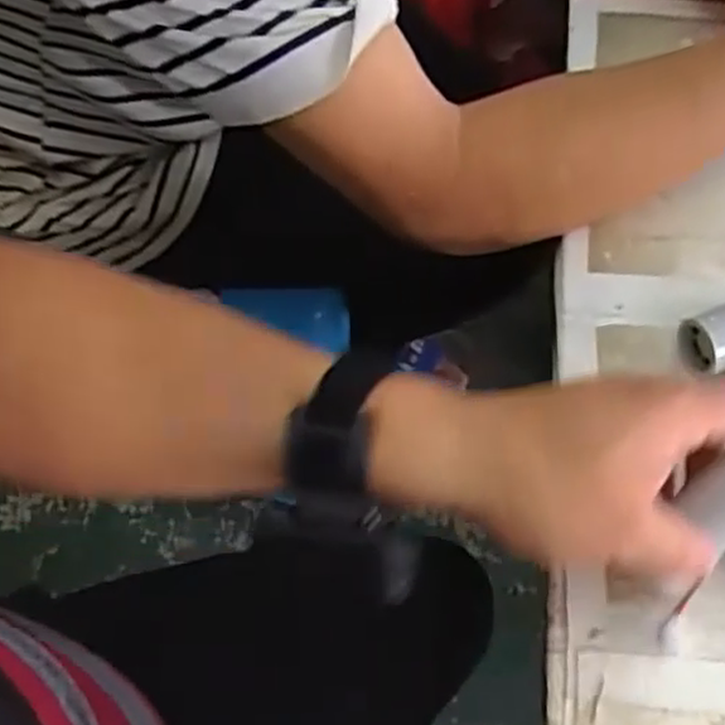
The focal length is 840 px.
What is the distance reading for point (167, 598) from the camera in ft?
2.030

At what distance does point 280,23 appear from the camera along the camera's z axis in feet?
1.430

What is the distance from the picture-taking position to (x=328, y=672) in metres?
0.636

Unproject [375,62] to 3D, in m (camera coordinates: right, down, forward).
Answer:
(0.008, -0.151, 0.453)

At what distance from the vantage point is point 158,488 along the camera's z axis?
36.6 cm

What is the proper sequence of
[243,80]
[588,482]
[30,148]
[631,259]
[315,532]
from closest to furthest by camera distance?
[588,482] → [315,532] → [243,80] → [631,259] → [30,148]

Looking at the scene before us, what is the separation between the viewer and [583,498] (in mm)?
313

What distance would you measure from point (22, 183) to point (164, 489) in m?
0.471

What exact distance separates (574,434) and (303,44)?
24.5 cm

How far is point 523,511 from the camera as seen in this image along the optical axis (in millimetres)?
322

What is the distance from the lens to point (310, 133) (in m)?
0.467

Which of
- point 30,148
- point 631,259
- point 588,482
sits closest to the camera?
point 588,482

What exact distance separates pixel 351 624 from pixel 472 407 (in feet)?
1.174

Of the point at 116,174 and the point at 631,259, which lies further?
the point at 116,174

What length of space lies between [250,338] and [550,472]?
0.137m

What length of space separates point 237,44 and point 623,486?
291 mm

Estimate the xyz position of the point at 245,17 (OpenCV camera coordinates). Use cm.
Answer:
(-5.5, -16.4, 43.2)

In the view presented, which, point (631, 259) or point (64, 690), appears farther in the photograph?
point (631, 259)

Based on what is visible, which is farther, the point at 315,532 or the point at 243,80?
the point at 243,80

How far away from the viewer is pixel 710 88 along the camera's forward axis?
465 mm

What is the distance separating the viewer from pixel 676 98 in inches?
18.49

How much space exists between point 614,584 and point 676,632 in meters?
0.036

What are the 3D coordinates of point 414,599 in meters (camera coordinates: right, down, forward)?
(0.041, 0.186, 0.632)
